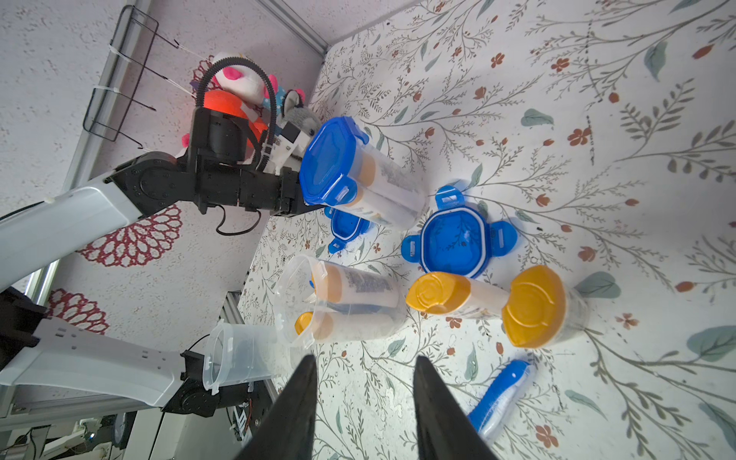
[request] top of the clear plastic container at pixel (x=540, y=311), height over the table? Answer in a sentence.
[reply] Its top is 12.0 cm up.
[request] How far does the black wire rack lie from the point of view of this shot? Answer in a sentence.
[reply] It's about 51.1 cm away.
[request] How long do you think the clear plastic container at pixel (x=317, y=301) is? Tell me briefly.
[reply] Probably 15.2 cm.
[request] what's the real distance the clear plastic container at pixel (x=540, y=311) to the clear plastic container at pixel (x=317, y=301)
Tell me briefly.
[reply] Estimated: 16.5 cm.
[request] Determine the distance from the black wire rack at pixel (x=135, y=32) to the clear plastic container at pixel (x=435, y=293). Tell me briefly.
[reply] About 72.9 cm, straight-line.
